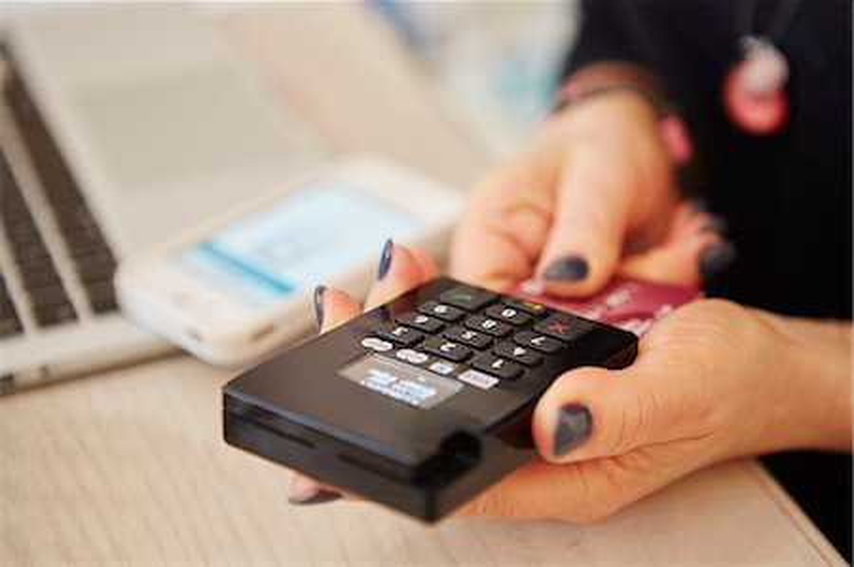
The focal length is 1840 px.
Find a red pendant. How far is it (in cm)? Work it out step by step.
Location: (758, 88)
Edges: (758, 135), (760, 38)
Apparent size = √((760 − 758)² + (135 − 38)²) = 97 px
Actual size ≈ 3.6 cm
Distance = focal length × actual size ÷ apparent size = 1840 × 3.6 ÷ 97 = 68.3 cm
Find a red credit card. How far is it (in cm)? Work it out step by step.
Location: (617, 302)
Edges: (505, 292), (701, 296)
Apparent size = √((701 − 505)² + (296 − 292)²) = 196 px
Actual size ≈ 6.0 cm
Distance = focal length × actual size ÷ apparent size = 1840 × 6.0 ÷ 196 = 56.3 cm
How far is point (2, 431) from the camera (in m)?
0.570
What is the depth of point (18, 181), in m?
0.696
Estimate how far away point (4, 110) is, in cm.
75.7
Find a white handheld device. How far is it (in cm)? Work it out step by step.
Location: (283, 258)
Edges: (135, 319), (458, 190)
Apparent size = √((458 − 135)² + (319 − 190)²) = 348 px
Actual size ≈ 11.9 cm
Distance = focal length × actual size ÷ apparent size = 1840 × 11.9 ÷ 348 = 62.9 cm
